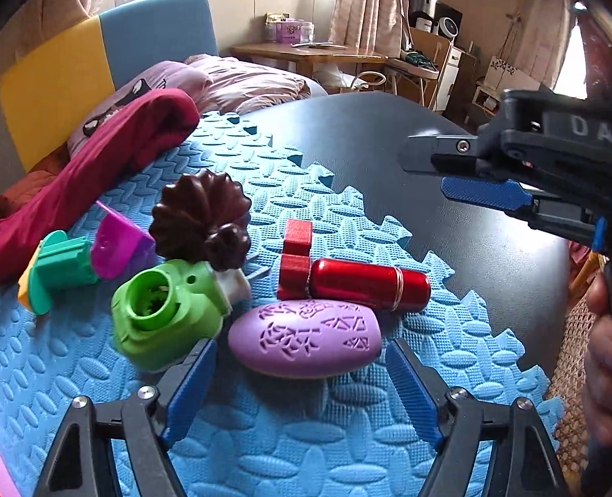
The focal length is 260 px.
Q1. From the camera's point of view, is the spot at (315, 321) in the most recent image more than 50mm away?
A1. yes

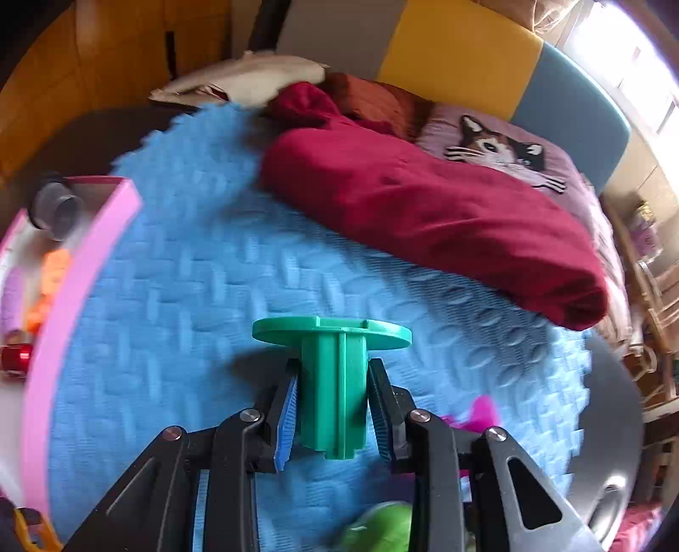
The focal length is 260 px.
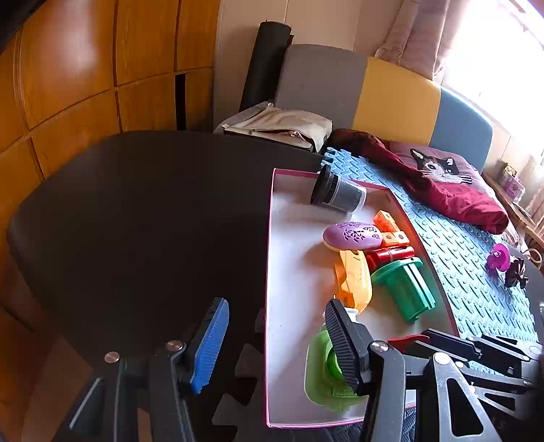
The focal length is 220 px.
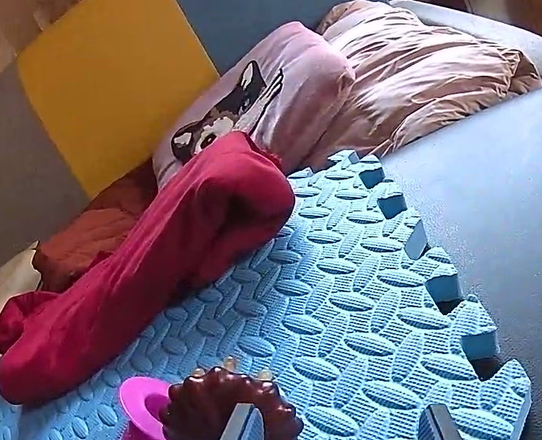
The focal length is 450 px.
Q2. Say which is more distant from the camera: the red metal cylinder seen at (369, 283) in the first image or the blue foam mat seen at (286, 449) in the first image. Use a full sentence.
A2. Of the red metal cylinder seen at (369, 283) in the first image and the blue foam mat seen at (286, 449) in the first image, the one sitting further away is the red metal cylinder.

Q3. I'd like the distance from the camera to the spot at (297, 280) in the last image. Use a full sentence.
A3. Looking through the camera, the spot at (297, 280) in the last image is about 285mm away.

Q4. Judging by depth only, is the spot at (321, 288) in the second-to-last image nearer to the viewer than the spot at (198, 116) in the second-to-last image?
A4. yes

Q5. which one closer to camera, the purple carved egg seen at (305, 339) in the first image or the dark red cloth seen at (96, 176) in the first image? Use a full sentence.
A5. Of the purple carved egg seen at (305, 339) in the first image and the dark red cloth seen at (96, 176) in the first image, the lower depth value goes to the purple carved egg.

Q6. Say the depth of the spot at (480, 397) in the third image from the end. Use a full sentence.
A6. Relative to the camera, the spot at (480, 397) in the third image from the end sits at a depth of 141mm.

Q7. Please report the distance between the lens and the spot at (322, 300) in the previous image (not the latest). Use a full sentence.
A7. Along the camera's viewing axis, the spot at (322, 300) in the previous image (not the latest) is 190mm out.

